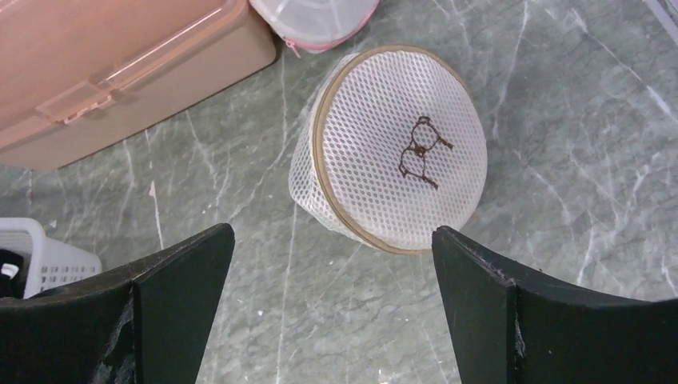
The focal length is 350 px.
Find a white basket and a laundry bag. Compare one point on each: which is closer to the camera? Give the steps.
White basket: pixel (62, 264), depth ~ 38.5 cm
Laundry bag: pixel (389, 170), depth ~ 25.2 cm
Depths: 25.2 < 38.5
Closer to the camera: laundry bag
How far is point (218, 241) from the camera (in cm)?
13.5
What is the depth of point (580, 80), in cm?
34.2
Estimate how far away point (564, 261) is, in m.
0.31
